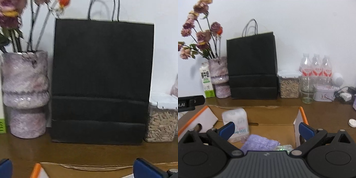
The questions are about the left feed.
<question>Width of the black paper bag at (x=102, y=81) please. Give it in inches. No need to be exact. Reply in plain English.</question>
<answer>The physical width of the black paper bag at (x=102, y=81) comes out to 10 in.</answer>
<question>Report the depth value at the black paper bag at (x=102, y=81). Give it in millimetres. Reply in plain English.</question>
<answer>Relative to the camera, the black paper bag at (x=102, y=81) sits at a depth of 476 mm.</answer>
